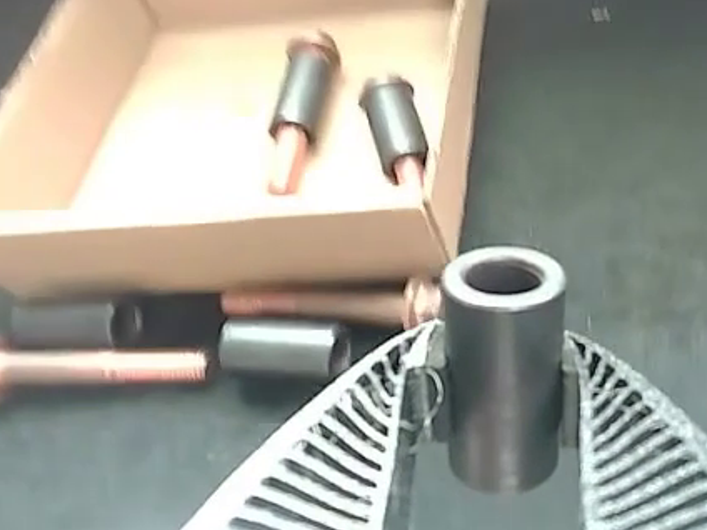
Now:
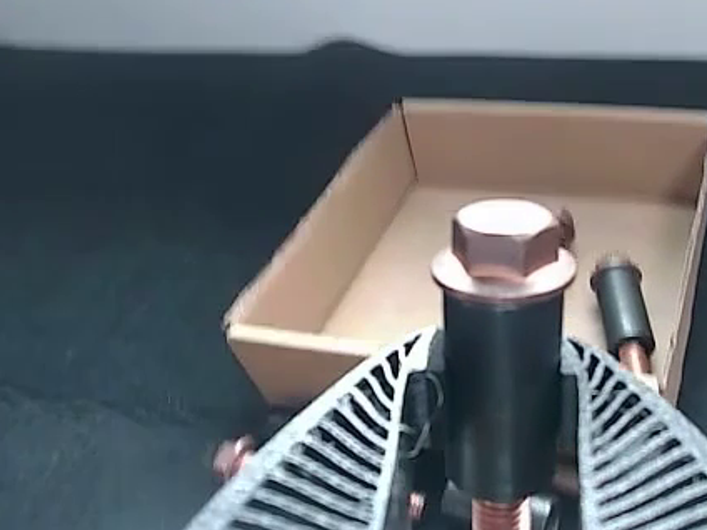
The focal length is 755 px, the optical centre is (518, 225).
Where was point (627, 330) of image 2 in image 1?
[401, 148]
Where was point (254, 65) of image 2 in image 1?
out of view
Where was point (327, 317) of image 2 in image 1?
[74, 191]
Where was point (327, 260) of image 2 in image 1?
[55, 131]
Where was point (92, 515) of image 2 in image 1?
out of view
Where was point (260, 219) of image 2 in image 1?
out of view
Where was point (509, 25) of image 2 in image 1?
out of view
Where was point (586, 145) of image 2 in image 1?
out of view
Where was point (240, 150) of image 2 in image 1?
out of view
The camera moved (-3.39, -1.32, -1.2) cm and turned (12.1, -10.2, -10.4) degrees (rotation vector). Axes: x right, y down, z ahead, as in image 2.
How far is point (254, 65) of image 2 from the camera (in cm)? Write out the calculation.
In image 1: out of view, so can't triangulate
Estimated depth: about 55.1 cm
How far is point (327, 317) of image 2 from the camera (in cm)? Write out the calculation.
In image 1: (74, 191)
Lens distortion: small
Corrected for the turn = (74, 191) rotated by (-12.1, 10.2, 10.4) degrees = (236, 285)
Disparity in x = 236 - 327 = -91 px
Pixels from centre = 236 - 518 = -282 px
Depth = (focal length * move right - pixels from centre * move ahead) / disparity = (755 * (-3.39) - (-282) * (-1.2)) / (-91) = (-2559.45 - 338.4) / (-91) = -2897.85 / (-91) = 31.8 cm
